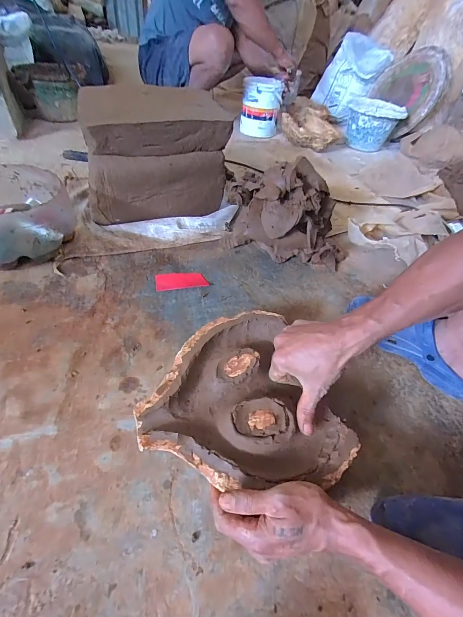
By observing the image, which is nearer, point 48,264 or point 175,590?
point 175,590

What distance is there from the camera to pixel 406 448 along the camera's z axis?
44.9 cm

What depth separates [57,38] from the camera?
137.5cm

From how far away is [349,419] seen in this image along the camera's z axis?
18.78 inches

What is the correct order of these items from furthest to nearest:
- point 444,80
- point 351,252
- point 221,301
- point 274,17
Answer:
1. point 274,17
2. point 444,80
3. point 351,252
4. point 221,301

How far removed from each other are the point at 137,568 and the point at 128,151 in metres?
0.716

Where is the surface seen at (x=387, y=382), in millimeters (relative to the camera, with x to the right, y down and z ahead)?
(279, 133, 525)

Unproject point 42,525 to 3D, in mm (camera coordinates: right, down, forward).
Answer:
(-220, 254, 343)

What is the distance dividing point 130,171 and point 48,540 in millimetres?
666

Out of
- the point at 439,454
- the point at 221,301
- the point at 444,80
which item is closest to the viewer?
the point at 439,454

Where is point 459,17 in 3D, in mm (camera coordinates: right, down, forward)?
(925, -1180, 1192)

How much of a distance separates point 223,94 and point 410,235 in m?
1.684

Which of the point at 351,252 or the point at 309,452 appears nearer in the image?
the point at 309,452

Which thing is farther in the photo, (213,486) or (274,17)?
(274,17)

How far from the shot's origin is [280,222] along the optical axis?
63.5 cm

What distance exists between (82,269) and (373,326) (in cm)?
57.5

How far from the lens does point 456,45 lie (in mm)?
1198

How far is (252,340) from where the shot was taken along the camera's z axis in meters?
0.508

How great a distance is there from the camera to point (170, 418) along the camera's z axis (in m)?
0.402

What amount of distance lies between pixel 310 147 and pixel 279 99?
0.250 m

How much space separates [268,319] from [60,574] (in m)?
0.413

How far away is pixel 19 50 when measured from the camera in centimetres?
118.1

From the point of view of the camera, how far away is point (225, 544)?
35.0 centimetres
